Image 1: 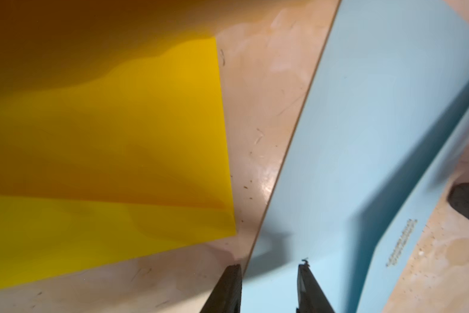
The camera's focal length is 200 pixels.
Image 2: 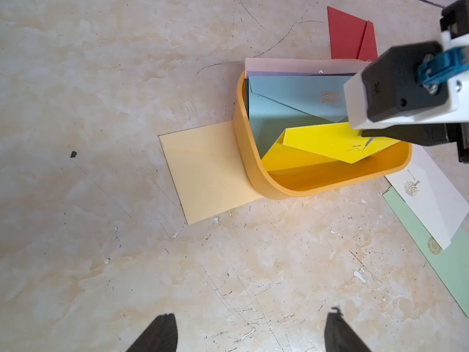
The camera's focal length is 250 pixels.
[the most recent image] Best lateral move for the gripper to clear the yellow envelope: left.
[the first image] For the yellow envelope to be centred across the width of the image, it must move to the right.
